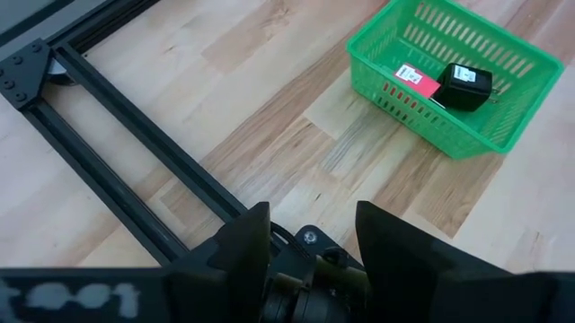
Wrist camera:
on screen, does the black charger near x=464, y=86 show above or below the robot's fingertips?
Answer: The black charger near x=464, y=86 appears above the robot's fingertips in the image.
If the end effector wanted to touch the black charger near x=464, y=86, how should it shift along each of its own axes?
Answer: Shift 5.8 inches to the right, 1.3 inches up and 6.8 inches forward.
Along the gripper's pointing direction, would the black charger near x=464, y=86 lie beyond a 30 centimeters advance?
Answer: no
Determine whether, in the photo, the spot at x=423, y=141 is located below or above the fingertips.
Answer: In the photo, the spot at x=423, y=141 is above the fingertips.
